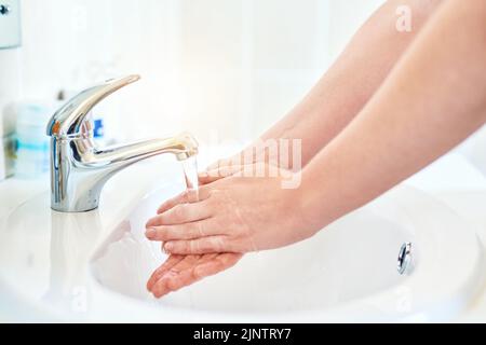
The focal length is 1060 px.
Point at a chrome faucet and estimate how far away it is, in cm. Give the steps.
Pixel: (92, 160)
Edges: (51, 173), (188, 134)
Size in the image = sqrt((188 - 51)**2 + (173 - 134)**2) = 142 px
Physical size ~ 15.2 cm
Distance = focal length * physical size / size in the image = 1060 * 15.2 / 142 = 113.5 cm
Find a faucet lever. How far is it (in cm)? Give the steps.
Pixel: (83, 107)
Edges: (48, 135), (135, 74)
Size in the image = sqrt((135 - 48)**2 + (135 - 74)**2) = 106 px
Physical size ~ 11.2 cm
Distance = focal length * physical size / size in the image = 1060 * 11.2 / 106 = 112.0 cm
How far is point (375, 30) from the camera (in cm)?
118.7
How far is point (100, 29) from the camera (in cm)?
148.4
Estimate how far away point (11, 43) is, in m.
1.200
